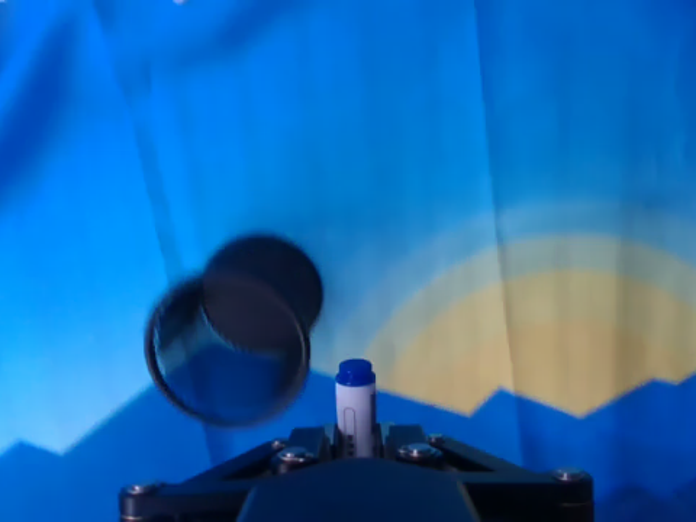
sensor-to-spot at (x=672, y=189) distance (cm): 40.4
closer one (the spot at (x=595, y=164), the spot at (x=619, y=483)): spot at (x=595, y=164)
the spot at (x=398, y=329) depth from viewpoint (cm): 44.3
